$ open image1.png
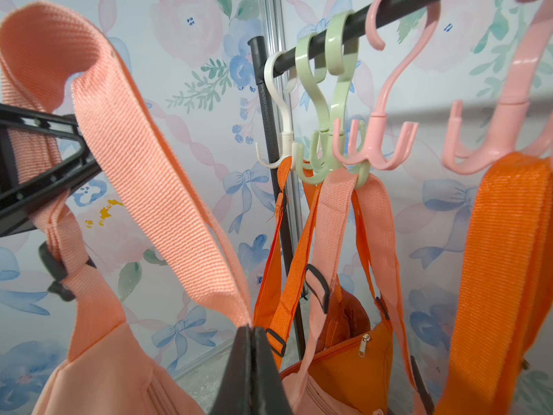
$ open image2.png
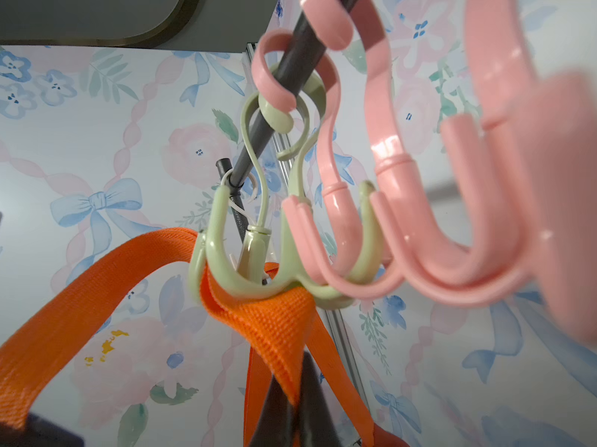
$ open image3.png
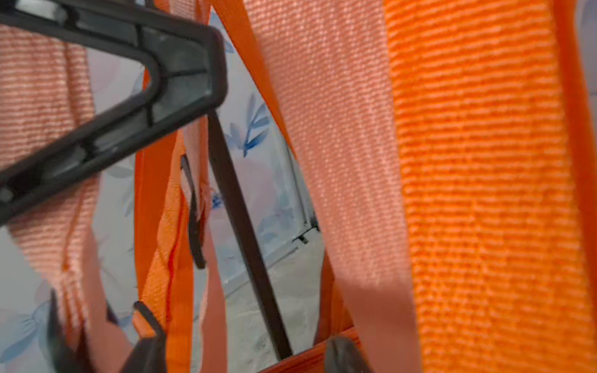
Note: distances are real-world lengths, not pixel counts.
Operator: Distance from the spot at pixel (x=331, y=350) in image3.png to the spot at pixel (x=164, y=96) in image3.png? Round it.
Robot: 0.06 meters
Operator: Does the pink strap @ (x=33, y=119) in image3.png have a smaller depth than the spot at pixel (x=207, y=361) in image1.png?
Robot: yep
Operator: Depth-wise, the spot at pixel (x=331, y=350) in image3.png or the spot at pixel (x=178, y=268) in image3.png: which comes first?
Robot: the spot at pixel (x=331, y=350) in image3.png
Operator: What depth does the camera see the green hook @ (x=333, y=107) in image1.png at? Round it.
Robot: 0.22 meters
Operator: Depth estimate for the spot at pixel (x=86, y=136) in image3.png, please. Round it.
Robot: 0.09 meters
